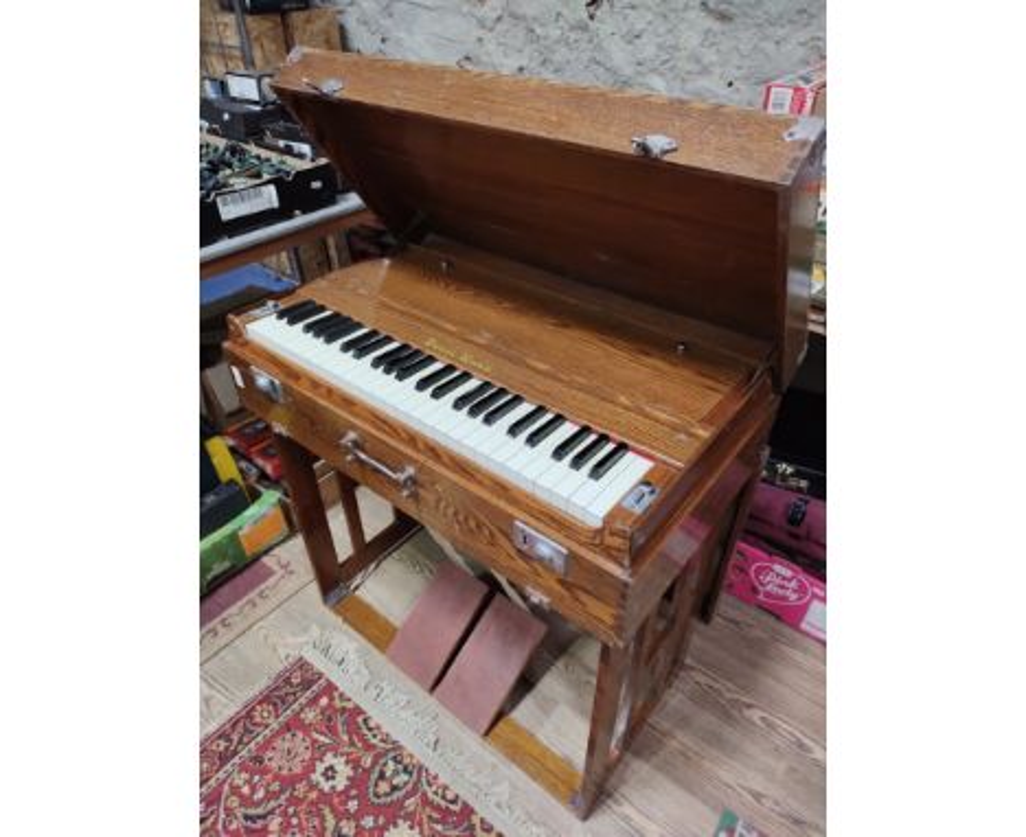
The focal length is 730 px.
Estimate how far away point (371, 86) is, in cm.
94.2
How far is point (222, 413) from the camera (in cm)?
165.2
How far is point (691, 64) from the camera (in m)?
1.393
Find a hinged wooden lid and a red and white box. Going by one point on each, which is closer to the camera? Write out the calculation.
Hinged wooden lid: at (582, 182), depth ≈ 94.9 cm
Red and white box: at (779, 590), depth ≈ 142.6 cm
Comparison: 94.9 < 142.6
Closer: hinged wooden lid
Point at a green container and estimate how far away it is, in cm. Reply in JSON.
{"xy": [242, 540], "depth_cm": 153.4}
